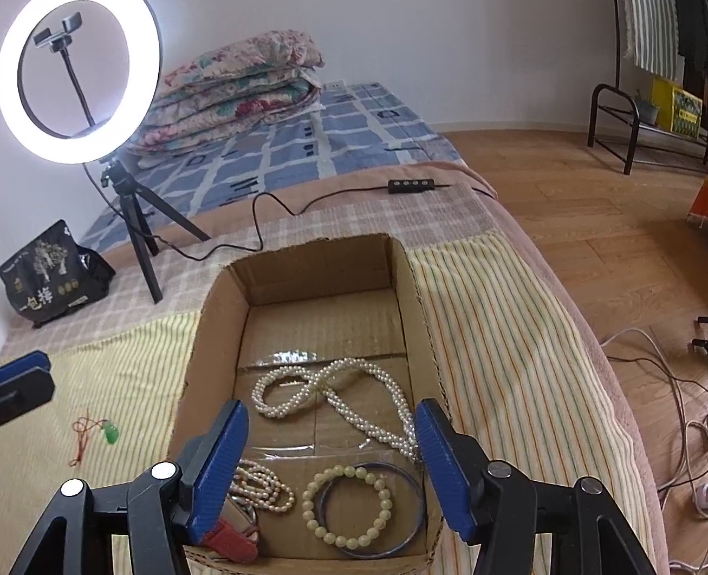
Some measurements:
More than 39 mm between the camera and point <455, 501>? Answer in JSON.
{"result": true}
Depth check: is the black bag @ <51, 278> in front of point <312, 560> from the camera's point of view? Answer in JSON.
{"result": false}
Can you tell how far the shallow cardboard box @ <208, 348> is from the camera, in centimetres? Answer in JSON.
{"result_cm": 25.2}
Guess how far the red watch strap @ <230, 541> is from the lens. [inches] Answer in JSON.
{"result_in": 5.4}
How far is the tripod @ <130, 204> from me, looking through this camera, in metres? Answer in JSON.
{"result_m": 0.362}
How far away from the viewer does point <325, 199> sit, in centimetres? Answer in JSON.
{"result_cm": 49.0}
